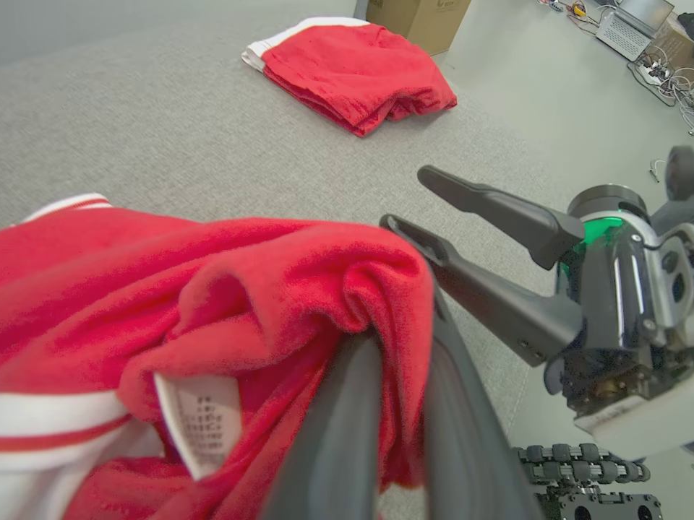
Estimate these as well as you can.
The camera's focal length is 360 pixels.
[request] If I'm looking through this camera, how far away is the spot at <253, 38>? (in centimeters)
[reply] Around 37.2 cm.
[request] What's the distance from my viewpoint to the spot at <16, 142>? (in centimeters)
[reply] Around 22.6 cm.
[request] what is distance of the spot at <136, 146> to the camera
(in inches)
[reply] Around 9.7 in.
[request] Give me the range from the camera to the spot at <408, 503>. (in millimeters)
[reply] Around 176 mm.
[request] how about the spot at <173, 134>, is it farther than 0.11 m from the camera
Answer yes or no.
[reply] Yes.
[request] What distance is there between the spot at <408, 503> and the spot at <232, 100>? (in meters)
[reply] Around 0.314 m.
